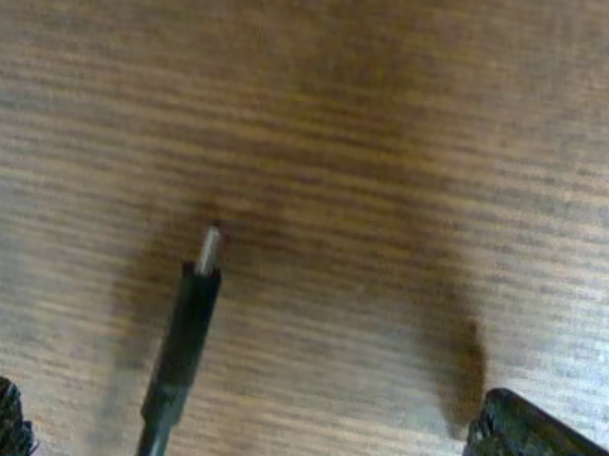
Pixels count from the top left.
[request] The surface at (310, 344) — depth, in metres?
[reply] The range from the camera to the surface at (310, 344) is 0.105 m.
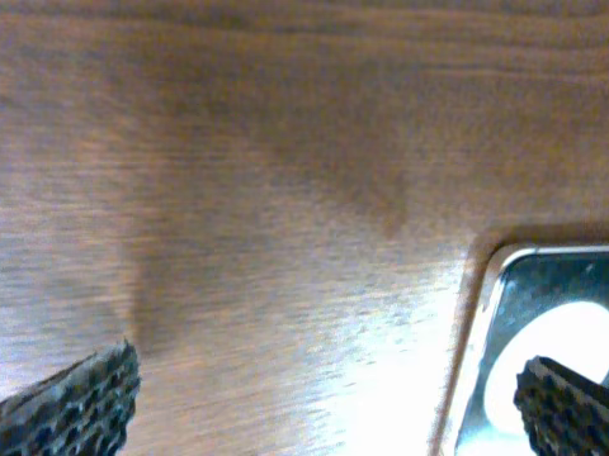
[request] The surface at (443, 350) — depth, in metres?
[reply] The range from the camera to the surface at (443, 350) is 0.132 m.
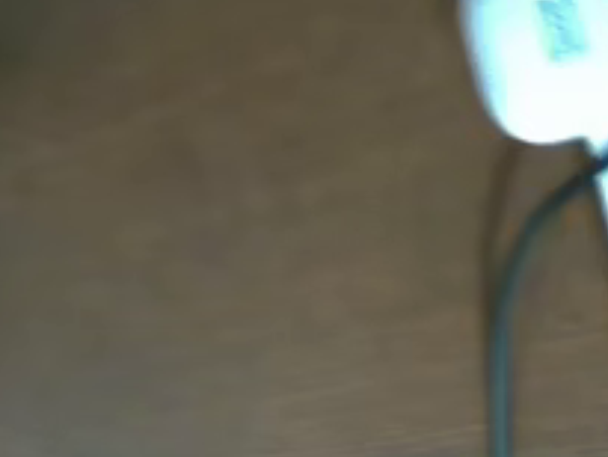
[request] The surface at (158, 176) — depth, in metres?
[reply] The range from the camera to the surface at (158, 176) is 0.362 m.
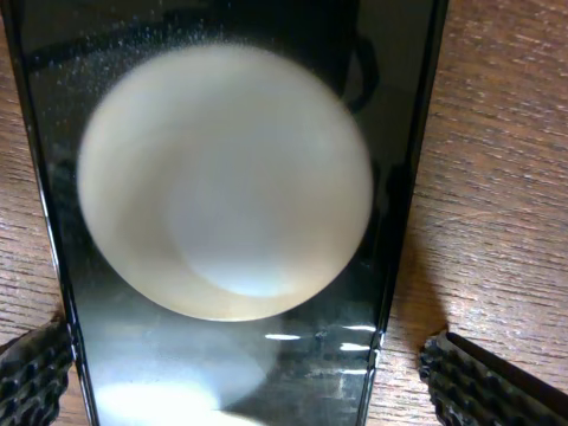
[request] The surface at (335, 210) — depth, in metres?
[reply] The range from the camera to the surface at (335, 210) is 0.079 m.
